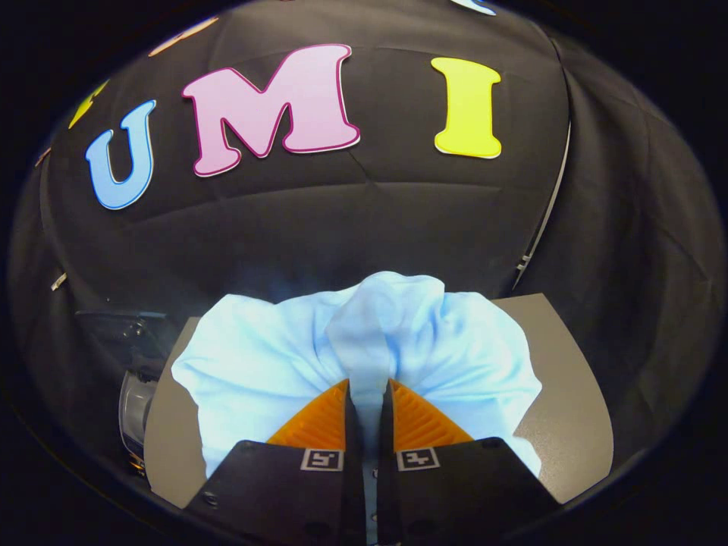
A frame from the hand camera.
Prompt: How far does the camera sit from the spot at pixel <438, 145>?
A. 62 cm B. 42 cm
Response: B. 42 cm

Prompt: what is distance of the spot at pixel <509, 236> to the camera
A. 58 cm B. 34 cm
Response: A. 58 cm

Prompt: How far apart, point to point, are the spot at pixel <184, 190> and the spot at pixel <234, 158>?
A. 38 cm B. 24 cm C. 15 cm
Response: C. 15 cm

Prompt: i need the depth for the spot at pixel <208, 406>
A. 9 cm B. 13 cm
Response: B. 13 cm

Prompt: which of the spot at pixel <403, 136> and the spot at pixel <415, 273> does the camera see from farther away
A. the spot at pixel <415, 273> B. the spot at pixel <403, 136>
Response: A. the spot at pixel <415, 273>

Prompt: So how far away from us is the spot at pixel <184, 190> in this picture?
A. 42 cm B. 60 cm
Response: A. 42 cm

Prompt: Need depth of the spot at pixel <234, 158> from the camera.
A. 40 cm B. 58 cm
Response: A. 40 cm

